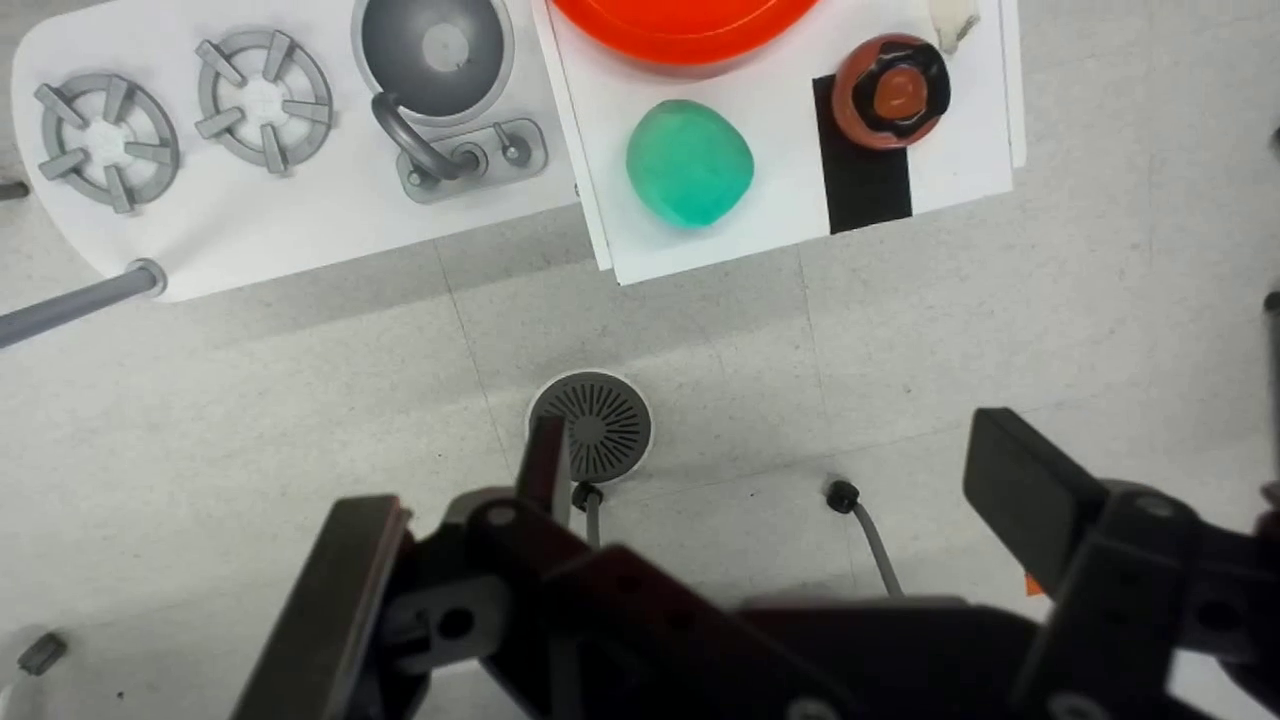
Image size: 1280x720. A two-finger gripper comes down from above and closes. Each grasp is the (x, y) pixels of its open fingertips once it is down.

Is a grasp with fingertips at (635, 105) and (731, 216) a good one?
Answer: Yes

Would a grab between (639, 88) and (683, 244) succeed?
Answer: Yes

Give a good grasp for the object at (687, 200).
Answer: [[633, 217], [739, 104]]

